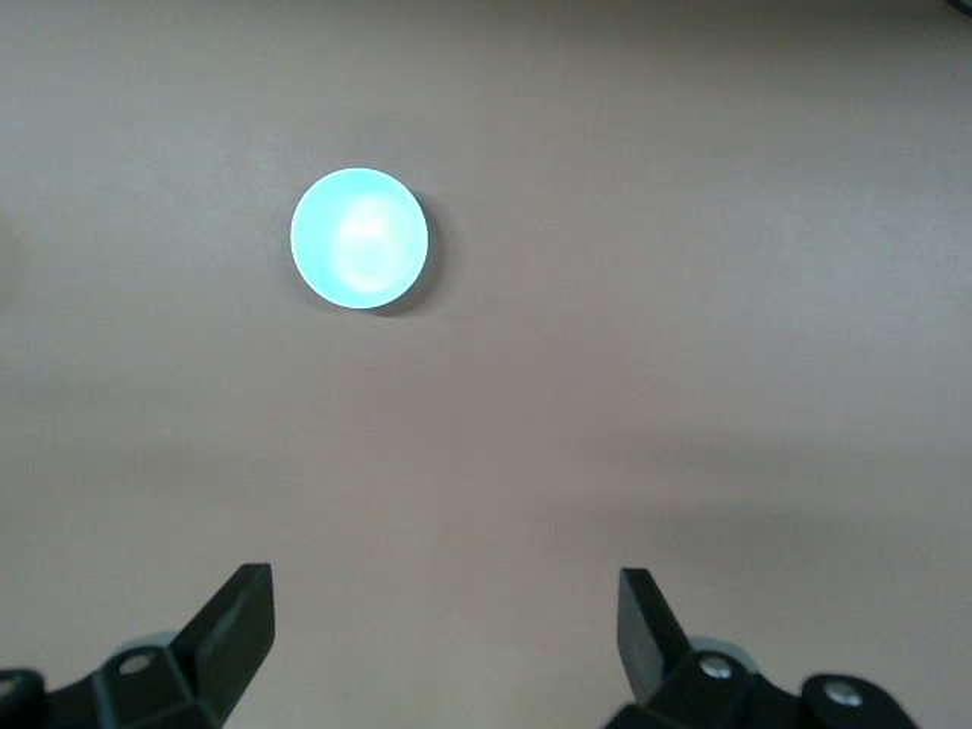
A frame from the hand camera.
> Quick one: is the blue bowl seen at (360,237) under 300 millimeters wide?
yep
